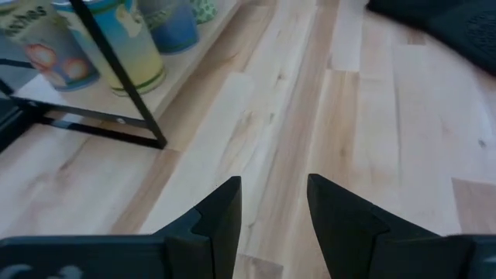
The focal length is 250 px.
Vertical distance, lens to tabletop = 21.7 cm
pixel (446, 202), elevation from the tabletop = 0.0 cm
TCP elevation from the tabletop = 12.0 cm
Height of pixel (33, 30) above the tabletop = 11.8 cm
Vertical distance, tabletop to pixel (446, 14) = 1.8 cm
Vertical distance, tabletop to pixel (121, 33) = 11.3 cm
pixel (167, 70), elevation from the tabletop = 4.6 cm
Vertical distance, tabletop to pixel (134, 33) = 10.8 cm
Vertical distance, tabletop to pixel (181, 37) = 6.5 cm
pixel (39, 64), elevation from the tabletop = 8.3 cm
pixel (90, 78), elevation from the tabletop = 5.3 cm
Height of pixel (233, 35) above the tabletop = 0.0 cm
